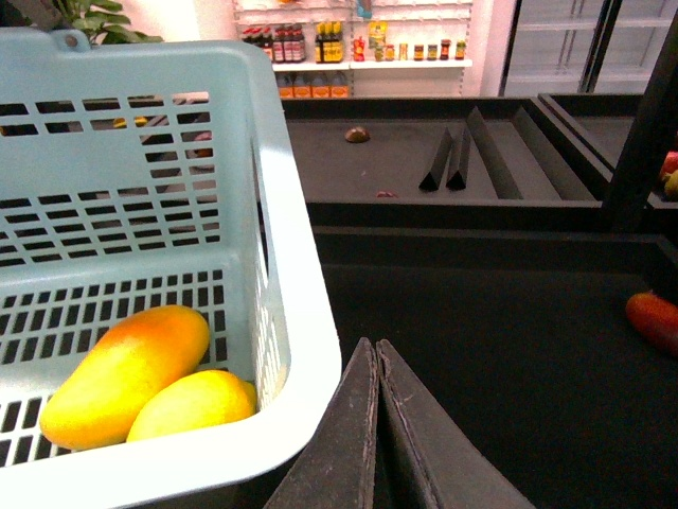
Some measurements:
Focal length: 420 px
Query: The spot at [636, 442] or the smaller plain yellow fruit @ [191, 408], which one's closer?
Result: smaller plain yellow fruit @ [191, 408]
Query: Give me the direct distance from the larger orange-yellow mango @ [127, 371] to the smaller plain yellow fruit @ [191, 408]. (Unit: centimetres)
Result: 6.3
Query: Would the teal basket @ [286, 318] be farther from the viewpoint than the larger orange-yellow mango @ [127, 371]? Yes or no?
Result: No.
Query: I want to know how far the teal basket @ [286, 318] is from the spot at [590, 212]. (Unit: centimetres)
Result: 83.1
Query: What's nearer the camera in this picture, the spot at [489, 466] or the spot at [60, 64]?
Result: spot at [489, 466]
